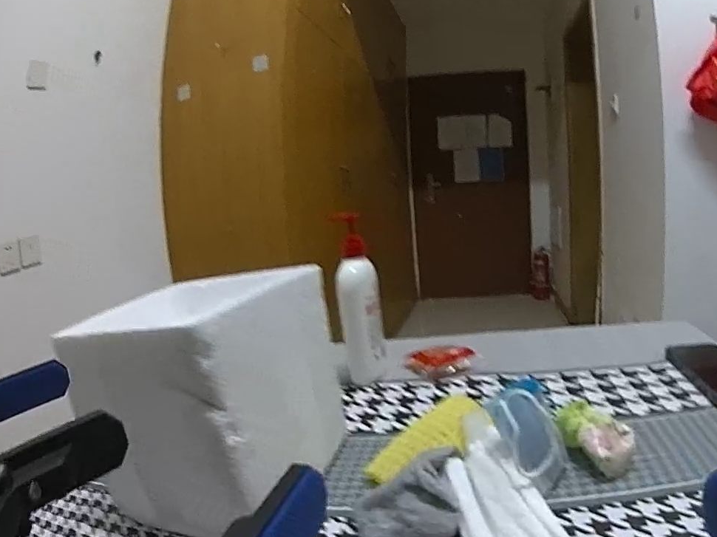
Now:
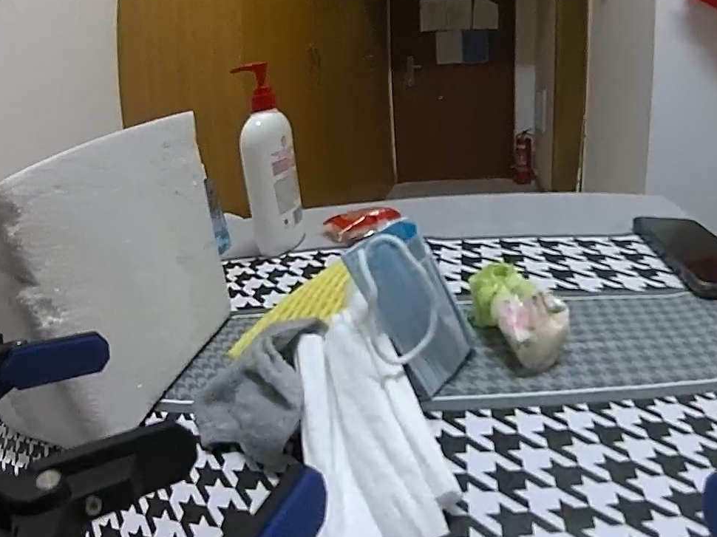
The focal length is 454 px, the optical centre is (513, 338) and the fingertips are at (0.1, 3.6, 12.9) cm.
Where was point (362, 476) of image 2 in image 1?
out of view
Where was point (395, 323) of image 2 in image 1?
[522, 451]
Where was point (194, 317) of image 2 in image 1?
[324, 439]
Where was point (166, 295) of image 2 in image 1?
[307, 420]
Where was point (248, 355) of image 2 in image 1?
[407, 473]
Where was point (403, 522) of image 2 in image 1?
out of view
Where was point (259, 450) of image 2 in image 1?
out of view
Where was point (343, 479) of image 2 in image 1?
out of view
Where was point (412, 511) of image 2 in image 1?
out of view
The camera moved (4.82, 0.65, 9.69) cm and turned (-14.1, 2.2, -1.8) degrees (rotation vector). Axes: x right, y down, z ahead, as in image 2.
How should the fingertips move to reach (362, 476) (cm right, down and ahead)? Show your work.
Same point in image 1: out of view, so can't triangulate
Depth ~ 16.9 cm
Right of the camera ~ -6.0 cm
Down from the camera ~ 5.5 cm
Offset = (right, down, depth) - fingertips = (-6.0, 5.5, 16.9) - (0.1, 3.6, 12.9) = (-6.1, 1.9, 4.0) cm
Between the fingers? no
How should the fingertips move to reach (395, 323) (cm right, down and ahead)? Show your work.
Same point in image 1: (522, 451)
Lens distortion: small
Without the rotation = (522, 451) rotated by (14.1, -2.2, 1.8) degrees = (503, 337)
Disparity in x = 503 - 395 = 108 px
Pixels from centre = 503 - 513 = -10 px
Depth = (focal length * move right - pixels from centre * move ahead) / disparity = (454 * 4.82 - (-10) * 9.69) / 108 = (2188.28 - (-96.9)) / 108 = 2285.18 / 108 = 21.2 cm
Right of the camera = (x - centre x) * depth / focal length = (395 - 513) * 21.2 / 454 = -5.5 cm
Down from the camera = (y - centre y) * depth / focal length = (323 - 338) * 21.2 / 454 = -0.7 cm
Offset = (right, down, depth) - fingertips = (-5.5, -0.7, 21.2) - (0.1, 3.6, 12.9) = (-5.6, -4.3, 8.3) cm
Between the fingers? no
